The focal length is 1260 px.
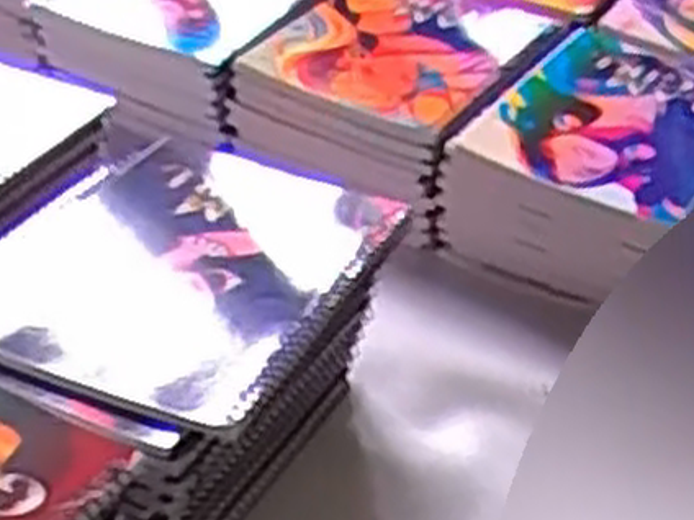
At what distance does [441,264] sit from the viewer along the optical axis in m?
0.806

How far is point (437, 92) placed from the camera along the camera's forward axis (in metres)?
0.793

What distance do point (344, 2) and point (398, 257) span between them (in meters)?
0.206

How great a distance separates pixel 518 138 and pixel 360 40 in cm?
14.5

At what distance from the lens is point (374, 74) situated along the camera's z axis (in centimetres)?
82.5

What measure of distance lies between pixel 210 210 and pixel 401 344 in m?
0.156

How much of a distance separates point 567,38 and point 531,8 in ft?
0.219

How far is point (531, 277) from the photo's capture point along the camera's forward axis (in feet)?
2.530

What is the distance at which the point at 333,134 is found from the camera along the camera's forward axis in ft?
2.692

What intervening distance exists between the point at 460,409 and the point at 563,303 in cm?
13.0

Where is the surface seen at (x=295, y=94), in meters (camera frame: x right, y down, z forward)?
(-0.032, -0.105, 0.803)

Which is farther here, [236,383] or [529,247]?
[529,247]

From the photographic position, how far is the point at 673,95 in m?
0.821

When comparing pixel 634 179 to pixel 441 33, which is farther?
pixel 441 33

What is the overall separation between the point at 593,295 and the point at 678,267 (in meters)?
0.070

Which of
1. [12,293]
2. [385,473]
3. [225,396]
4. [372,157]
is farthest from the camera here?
[372,157]

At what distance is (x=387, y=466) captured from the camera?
66.4 centimetres

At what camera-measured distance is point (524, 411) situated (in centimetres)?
68.1

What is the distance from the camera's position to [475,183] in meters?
0.758

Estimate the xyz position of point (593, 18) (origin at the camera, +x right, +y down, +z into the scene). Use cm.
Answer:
(17.5, -17.1, 89.2)

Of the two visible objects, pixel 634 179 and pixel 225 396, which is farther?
pixel 634 179

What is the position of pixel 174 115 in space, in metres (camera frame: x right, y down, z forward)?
(-0.114, -0.096, 0.848)

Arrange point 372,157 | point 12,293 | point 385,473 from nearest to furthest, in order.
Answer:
point 12,293 → point 385,473 → point 372,157
